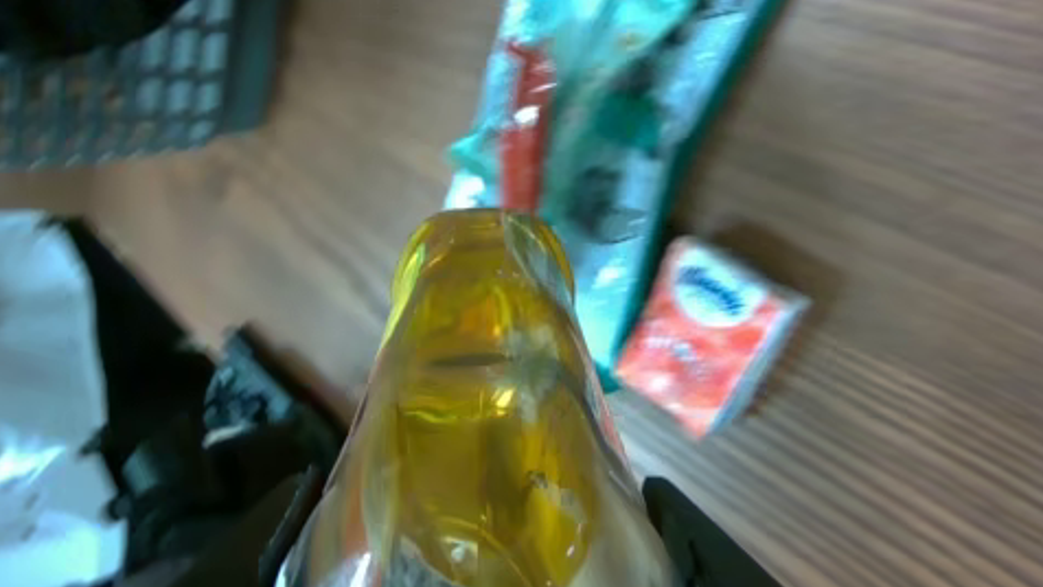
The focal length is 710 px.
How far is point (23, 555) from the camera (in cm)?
35.3
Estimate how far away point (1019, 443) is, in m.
0.243
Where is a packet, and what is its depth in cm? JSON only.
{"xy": [717, 320], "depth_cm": 28.6}
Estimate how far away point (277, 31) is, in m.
0.545
